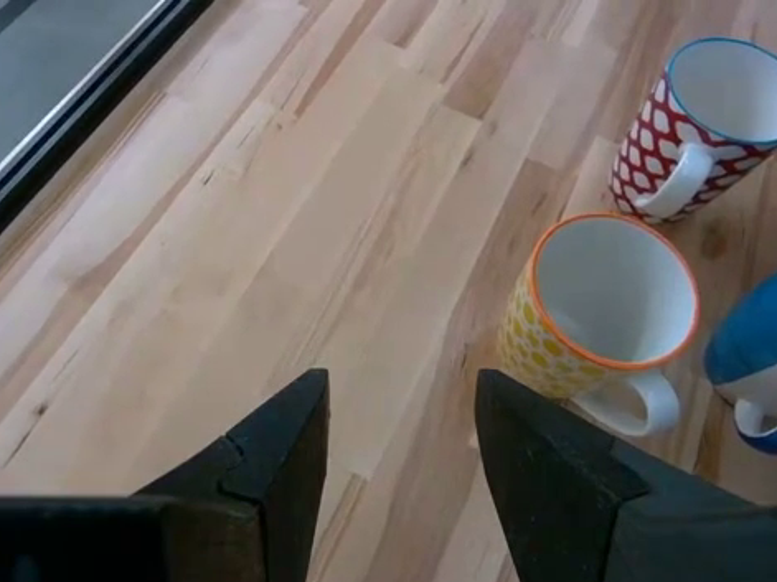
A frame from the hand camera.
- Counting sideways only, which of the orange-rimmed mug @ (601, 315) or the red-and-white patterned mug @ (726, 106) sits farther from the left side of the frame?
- The red-and-white patterned mug.
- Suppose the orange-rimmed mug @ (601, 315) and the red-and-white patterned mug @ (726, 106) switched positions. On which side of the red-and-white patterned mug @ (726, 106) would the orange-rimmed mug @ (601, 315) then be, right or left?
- Right.
